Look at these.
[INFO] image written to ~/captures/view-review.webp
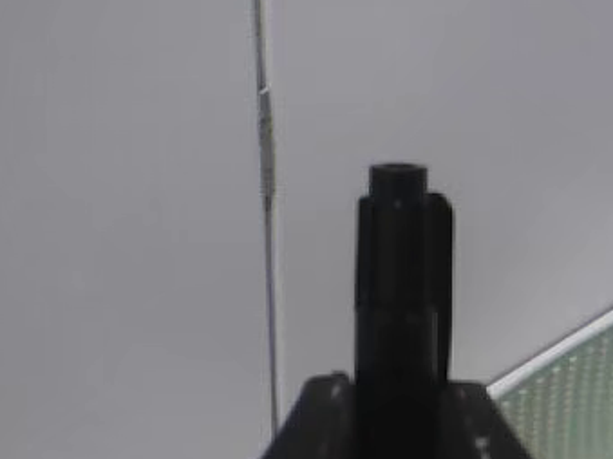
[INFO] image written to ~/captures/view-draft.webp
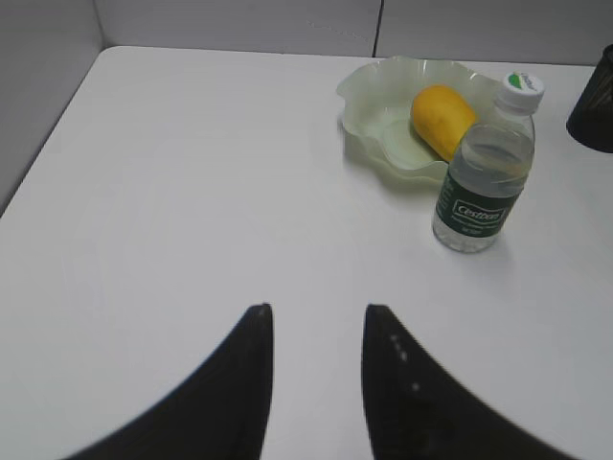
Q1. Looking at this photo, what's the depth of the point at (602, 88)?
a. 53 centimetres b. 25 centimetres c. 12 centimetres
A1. a. 53 centimetres

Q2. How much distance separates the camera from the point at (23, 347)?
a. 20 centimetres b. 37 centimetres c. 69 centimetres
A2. b. 37 centimetres

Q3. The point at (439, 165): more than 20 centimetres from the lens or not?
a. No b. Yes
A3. b. Yes

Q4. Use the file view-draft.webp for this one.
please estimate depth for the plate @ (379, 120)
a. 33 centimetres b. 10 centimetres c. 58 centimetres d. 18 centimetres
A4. c. 58 centimetres

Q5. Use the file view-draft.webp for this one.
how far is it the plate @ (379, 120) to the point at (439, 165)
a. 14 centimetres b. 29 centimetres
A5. a. 14 centimetres

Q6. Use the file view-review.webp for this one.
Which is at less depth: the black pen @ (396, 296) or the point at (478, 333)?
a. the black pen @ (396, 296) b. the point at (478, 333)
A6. a. the black pen @ (396, 296)

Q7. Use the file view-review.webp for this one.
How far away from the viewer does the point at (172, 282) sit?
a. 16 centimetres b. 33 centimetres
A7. b. 33 centimetres

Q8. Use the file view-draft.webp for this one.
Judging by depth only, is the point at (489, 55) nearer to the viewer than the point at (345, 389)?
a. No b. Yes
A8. a. No

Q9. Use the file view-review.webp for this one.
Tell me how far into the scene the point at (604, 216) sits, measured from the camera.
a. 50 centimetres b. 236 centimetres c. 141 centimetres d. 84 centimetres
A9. a. 50 centimetres

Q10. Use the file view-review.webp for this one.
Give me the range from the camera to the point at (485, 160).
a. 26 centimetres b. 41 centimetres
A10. b. 41 centimetres

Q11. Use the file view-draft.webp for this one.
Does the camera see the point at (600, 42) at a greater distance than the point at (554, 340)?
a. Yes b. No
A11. a. Yes

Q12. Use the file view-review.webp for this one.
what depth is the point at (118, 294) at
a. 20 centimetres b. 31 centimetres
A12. b. 31 centimetres

